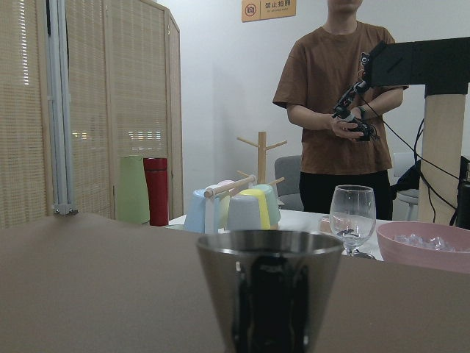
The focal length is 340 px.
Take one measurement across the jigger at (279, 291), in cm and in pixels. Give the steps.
Physical size ≈ 7.6 cm
Edges: (209, 291), (329, 291)
Apparent size = 329 − 209 = 120 px
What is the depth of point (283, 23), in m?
2.397
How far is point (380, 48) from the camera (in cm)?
101.0
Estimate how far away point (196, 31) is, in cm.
262.6
